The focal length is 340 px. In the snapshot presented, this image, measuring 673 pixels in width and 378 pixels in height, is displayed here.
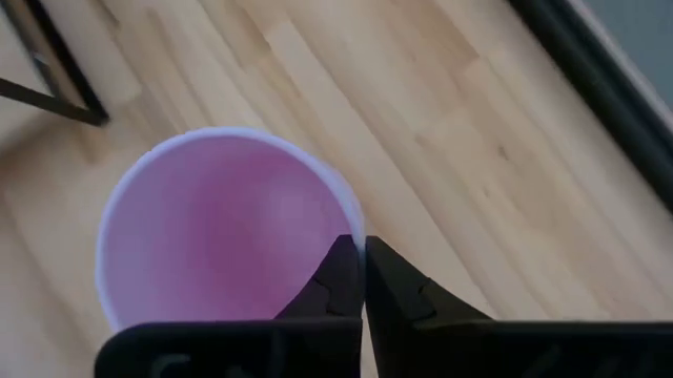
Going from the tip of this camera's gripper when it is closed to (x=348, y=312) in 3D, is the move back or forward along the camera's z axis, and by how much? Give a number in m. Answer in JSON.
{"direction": "back", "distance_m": 0.048}

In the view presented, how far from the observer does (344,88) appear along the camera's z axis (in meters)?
0.24

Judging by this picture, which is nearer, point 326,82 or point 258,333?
point 258,333

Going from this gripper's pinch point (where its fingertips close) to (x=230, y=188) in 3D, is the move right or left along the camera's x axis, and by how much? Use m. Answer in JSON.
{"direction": "left", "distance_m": 0.053}

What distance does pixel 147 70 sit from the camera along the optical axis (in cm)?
25.5

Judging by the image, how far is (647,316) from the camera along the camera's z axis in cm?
22.2

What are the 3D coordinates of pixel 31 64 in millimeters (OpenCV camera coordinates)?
(-191, -80, 214)

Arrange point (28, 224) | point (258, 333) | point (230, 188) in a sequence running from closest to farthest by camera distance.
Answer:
1. point (258, 333)
2. point (230, 188)
3. point (28, 224)

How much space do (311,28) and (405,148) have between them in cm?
11.1

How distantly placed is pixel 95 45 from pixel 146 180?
0.22 m

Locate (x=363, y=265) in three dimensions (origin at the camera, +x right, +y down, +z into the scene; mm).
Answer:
(8, 19, 88)

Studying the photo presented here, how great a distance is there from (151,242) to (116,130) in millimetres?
177

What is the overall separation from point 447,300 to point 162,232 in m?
0.10

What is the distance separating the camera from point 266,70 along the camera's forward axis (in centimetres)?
24.9

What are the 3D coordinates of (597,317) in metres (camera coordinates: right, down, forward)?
(0.175, 0.084, 0.224)

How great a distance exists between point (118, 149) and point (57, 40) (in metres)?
0.09

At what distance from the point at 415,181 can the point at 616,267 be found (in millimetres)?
144

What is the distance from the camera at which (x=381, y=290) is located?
7.8cm

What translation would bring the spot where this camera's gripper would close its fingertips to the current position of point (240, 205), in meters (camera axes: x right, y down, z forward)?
(-0.051, -0.012, 0.041)

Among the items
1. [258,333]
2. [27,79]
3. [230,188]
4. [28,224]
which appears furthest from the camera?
[28,224]

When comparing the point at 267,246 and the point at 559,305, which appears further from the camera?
the point at 559,305

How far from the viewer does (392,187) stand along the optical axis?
0.24 m

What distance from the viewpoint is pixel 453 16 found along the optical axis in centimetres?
24.2

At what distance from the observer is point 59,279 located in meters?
0.25

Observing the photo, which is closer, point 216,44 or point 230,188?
point 230,188

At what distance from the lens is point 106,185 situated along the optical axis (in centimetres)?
25.2

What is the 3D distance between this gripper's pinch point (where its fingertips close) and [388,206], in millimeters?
132
